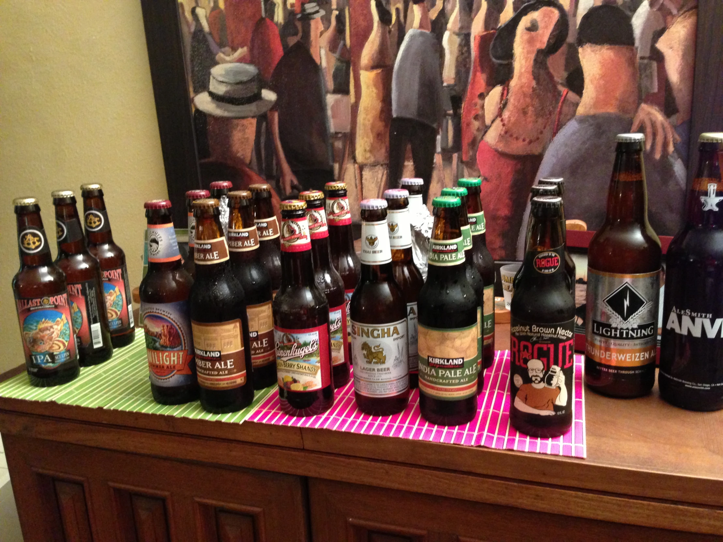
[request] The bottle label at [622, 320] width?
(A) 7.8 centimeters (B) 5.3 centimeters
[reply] A
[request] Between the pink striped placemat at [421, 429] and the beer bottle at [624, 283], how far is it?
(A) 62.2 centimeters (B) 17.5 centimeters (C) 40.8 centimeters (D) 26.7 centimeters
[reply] D
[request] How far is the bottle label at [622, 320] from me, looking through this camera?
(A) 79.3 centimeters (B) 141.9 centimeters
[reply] A
